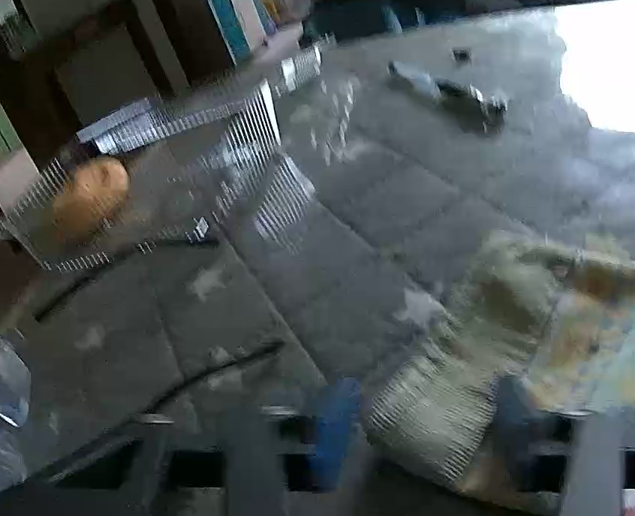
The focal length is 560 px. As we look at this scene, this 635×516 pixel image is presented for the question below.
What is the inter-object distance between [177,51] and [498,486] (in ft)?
8.510

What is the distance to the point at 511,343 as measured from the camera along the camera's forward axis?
178 millimetres

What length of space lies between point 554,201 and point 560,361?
9.5 cm

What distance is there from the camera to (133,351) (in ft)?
0.874

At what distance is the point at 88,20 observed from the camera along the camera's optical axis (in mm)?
2264

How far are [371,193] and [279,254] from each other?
0.059 meters

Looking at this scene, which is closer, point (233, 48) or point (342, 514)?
point (342, 514)

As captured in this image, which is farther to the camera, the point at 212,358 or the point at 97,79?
the point at 97,79

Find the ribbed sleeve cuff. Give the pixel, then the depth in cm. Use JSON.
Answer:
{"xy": [436, 423], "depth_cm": 16.3}

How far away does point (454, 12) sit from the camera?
149.6 centimetres

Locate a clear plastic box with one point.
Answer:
(158,191)

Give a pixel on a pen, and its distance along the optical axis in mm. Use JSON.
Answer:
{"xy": [451, 97], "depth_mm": 347}

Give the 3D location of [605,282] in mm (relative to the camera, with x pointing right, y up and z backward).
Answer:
(101, -9, -178)

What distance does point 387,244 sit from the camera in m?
0.255

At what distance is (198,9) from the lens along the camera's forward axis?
2.426 m

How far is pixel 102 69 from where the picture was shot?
100.87 inches

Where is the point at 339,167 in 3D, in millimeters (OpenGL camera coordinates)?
(13, 53, -329)

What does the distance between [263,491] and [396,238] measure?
0.193 m

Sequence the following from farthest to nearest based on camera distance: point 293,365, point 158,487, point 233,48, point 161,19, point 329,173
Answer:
point 233,48 → point 161,19 → point 329,173 → point 293,365 → point 158,487

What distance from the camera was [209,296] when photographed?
27.7 centimetres
